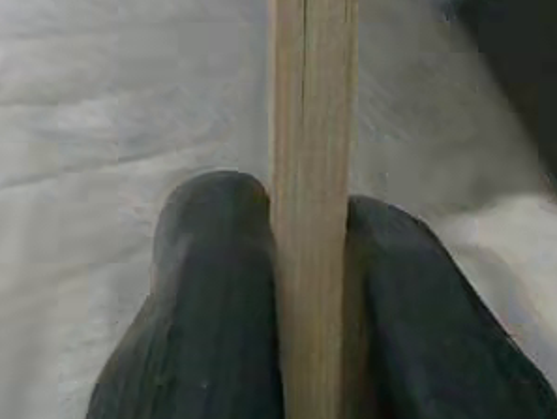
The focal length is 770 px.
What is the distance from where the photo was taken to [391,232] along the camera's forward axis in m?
0.083

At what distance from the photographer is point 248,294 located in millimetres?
70

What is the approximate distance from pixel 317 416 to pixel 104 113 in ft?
2.338

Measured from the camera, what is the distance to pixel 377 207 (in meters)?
0.089

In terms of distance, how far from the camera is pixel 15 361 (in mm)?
494

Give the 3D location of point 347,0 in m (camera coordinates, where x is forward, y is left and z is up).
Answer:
(0.081, -0.008, 0.022)

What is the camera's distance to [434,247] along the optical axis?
0.270 ft

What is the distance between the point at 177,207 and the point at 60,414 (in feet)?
1.401

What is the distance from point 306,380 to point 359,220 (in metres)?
0.018

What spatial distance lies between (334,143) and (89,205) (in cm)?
59.0

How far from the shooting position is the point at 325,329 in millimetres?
82

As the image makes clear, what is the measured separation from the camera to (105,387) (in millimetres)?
67

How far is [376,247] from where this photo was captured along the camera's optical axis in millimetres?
81

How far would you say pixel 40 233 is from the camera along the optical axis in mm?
594

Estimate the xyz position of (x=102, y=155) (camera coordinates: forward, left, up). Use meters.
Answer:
(0.708, 0.165, 0.051)

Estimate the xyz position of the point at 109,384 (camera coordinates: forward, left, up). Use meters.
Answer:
(0.066, 0.015, -0.015)
